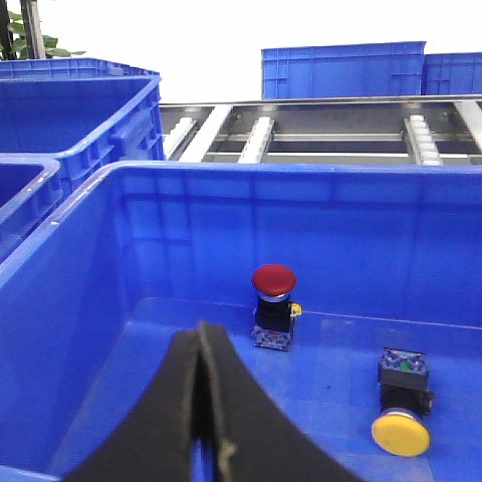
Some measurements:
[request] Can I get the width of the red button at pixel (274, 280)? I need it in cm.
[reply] 3.6
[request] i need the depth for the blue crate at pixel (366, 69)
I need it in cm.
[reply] 116.7
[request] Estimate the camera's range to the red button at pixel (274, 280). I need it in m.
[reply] 0.416
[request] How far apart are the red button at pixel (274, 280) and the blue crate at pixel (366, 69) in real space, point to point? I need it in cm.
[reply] 92.4
